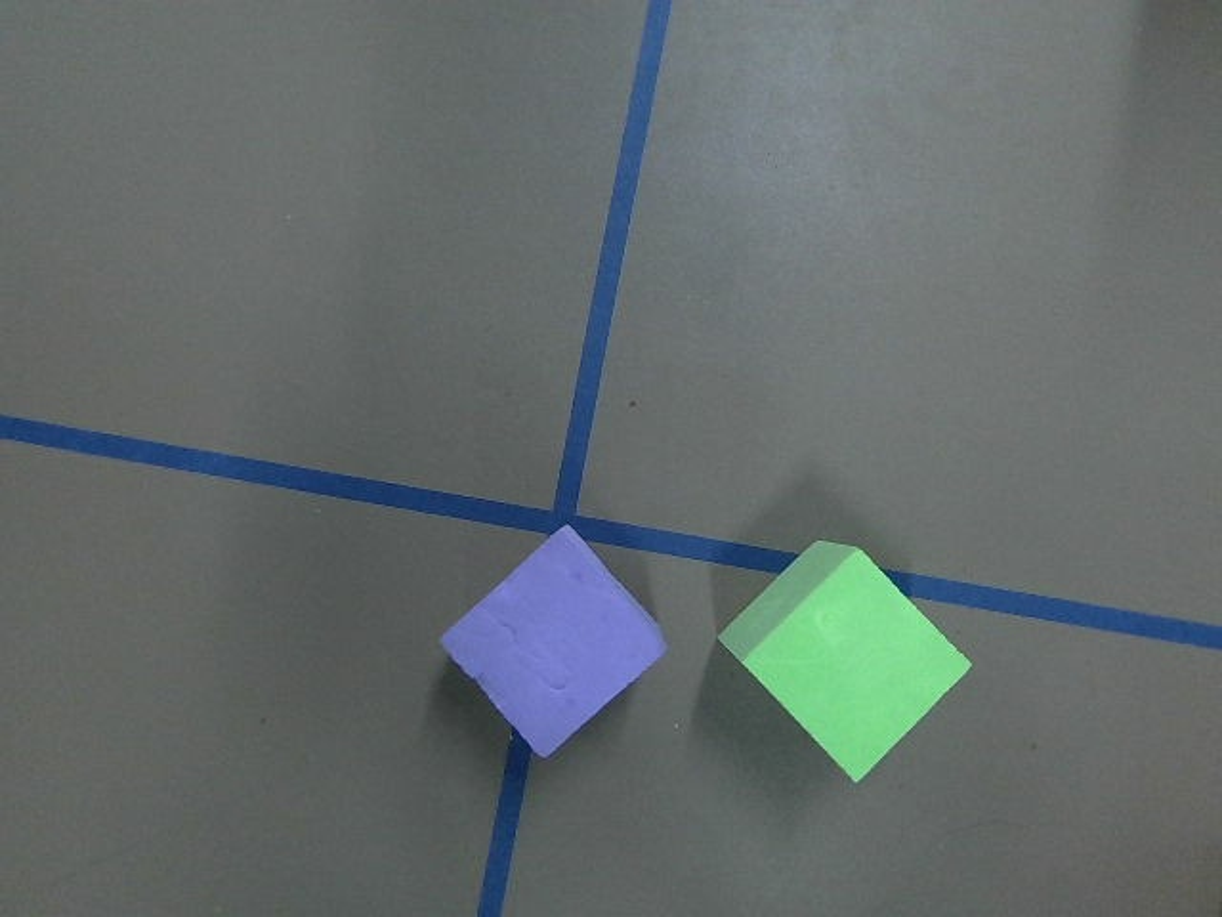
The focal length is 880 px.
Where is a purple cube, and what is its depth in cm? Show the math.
Location: (558, 639)
Endpoints: (490, 699), (619, 584)
Apparent size = sqrt((619 - 490)**2 + (699 - 584)**2) = 173 px
True size ~ 6.2 cm
Depth = focal length * true size / apparent size = 880 * 6.2 / 173 = 31.5 cm
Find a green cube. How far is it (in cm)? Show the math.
Location: (850, 658)
Endpoints: (775, 579), (914, 724)
Apparent size = sqrt((914 - 775)**2 + (724 - 579)**2) = 201 px
True size ~ 7.7 cm
Depth = focal length * true size / apparent size = 880 * 7.7 / 201 = 33.7 cm
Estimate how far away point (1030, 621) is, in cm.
37.9
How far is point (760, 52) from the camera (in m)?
0.391
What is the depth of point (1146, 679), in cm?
37.8
